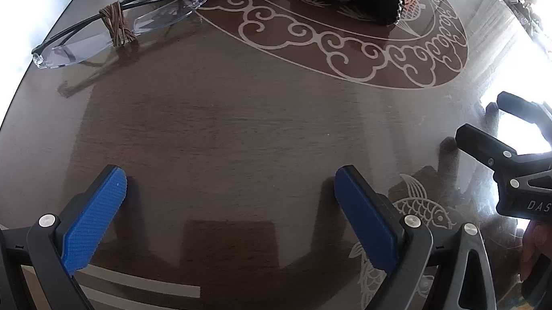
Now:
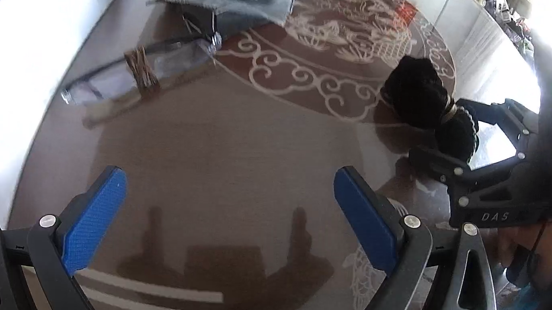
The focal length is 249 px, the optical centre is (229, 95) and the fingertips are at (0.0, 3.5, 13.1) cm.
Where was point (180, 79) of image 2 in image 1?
[163, 39]
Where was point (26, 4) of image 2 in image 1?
out of view
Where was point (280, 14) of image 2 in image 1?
out of view
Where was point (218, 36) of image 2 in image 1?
out of view
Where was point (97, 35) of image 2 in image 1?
[80, 1]
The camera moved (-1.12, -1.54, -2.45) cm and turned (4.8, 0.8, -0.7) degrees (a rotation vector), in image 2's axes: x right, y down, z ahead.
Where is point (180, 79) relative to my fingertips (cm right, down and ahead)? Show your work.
Same point in image 1: (163, 39)
Lens distortion: too large to triangulate
Depth ≈ 19.7 cm
Right of the camera = (x - centre x) · depth / focal length = (180 - 229) · 19.7 / 249 = -3.9 cm
Down from the camera = (y - centre y) · depth / focal length = (79 - 95) · 19.7 / 249 = -1.3 cm
From the fingertips = (right, down, depth) - fingertips = (-3.9, -1.3, 19.7) - (0.0, 3.5, 13.1) = (-3.9, -4.8, 6.6) cm
Is that point where the fingertips would close? no
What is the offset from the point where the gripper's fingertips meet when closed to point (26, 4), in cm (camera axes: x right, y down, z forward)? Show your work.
Same point in image 1: out of view, so can't triangulate
Depth ≈ 13.2 cm
Right of the camera ≈ -15.4 cm
Down from the camera ≈ -6.9 cm
From the fingertips = (right, down, depth) - fingertips = (-15.4, -6.9, 13.2) - (0.0, 3.5, 13.1) = (-15.4, -10.4, 0.1) cm
Is that point where the fingertips would close? no
